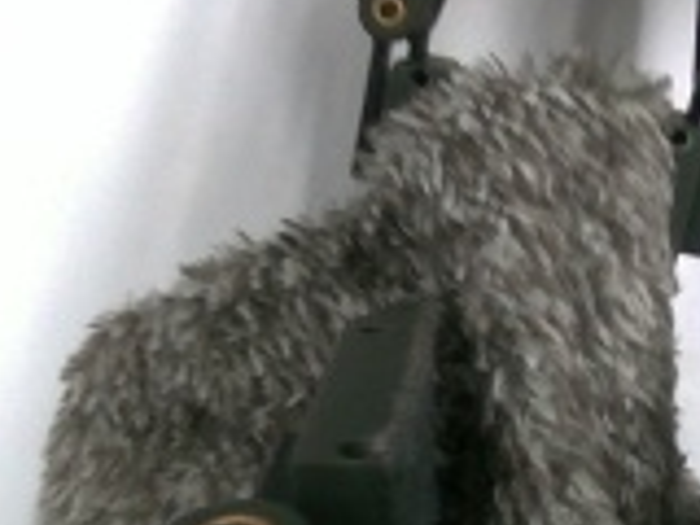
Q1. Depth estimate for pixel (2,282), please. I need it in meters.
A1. Depth: 0.204 m.

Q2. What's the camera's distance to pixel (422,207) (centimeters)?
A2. 13.4 cm.

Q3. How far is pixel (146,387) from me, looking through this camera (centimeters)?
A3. Maybe 13.8 cm.

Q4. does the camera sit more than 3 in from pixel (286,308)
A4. Yes.

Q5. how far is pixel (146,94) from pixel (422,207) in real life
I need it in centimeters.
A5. The distance is about 10.4 cm.

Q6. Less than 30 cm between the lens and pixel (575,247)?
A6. Yes.

